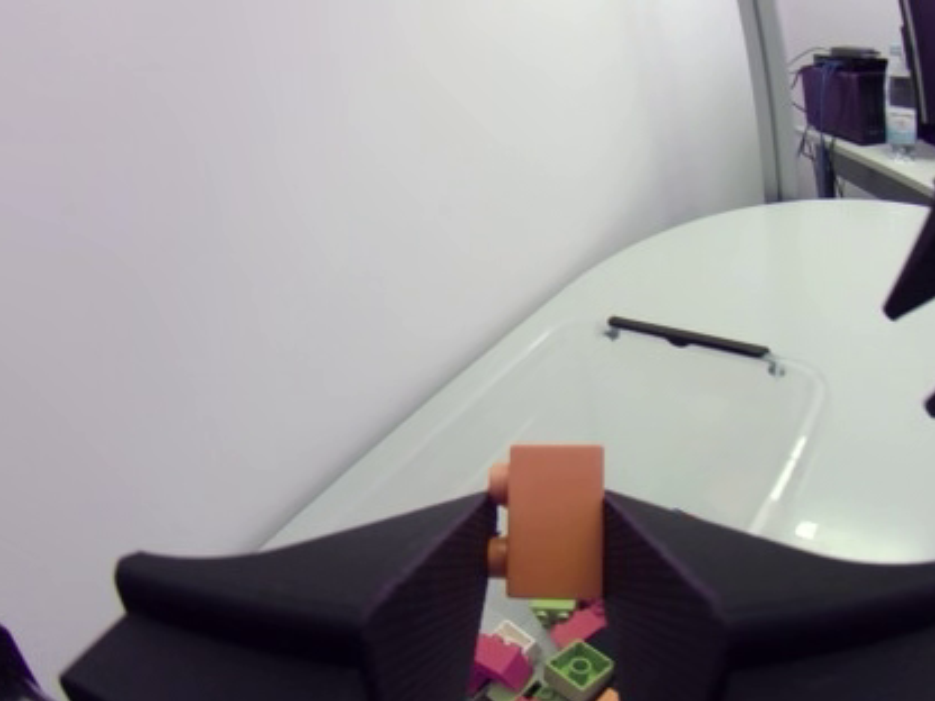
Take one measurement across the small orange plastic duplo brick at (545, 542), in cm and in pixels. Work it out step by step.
Real size ≈ 3.3 cm
Edge pixels: (545, 445), (545, 601)
Size in pixels = 601 - 445 = 156 px
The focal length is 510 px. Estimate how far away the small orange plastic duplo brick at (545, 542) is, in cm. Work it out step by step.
Distance = focal length · real size / size in pixels = 510 · 3.3 / 156 = 10.8 cm
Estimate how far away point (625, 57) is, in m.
0.784
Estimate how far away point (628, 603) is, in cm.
7.9
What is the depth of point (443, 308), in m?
0.635
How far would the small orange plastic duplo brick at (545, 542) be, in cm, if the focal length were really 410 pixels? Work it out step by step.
Distance = focal length · real size / size in pixels = 410 · 3.3 / 156 = 8.7 cm
